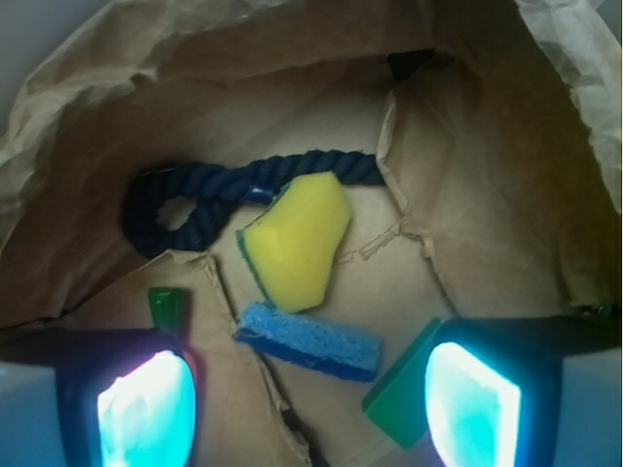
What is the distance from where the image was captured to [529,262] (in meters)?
0.161

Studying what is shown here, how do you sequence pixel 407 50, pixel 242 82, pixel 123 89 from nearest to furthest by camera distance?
pixel 123 89
pixel 407 50
pixel 242 82

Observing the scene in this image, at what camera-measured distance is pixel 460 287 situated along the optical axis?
16.4cm

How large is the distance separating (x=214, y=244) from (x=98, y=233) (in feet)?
0.199

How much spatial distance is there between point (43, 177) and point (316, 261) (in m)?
0.104

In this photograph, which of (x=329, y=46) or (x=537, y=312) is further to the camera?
(x=537, y=312)

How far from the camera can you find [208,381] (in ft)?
0.571

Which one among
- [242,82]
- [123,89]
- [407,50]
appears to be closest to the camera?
[123,89]

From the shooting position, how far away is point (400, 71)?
16.6cm

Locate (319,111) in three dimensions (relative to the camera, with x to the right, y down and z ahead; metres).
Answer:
(0.013, -0.070, 0.177)

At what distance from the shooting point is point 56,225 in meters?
0.137

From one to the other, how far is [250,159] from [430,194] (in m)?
0.099

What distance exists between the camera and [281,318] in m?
0.150

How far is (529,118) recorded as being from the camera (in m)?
0.139

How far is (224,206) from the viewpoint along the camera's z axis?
0.170 meters

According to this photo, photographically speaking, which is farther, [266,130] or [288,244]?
[266,130]

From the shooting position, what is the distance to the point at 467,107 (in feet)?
0.521

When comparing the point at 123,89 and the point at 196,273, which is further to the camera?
the point at 196,273

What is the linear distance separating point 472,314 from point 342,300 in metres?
0.067

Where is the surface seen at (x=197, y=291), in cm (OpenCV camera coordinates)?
(-5.5, 3.0, 17.8)

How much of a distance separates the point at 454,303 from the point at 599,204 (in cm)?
7.8

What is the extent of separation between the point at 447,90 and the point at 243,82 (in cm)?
10.3

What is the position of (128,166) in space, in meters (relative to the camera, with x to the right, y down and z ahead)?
(-0.081, -0.035, 0.153)
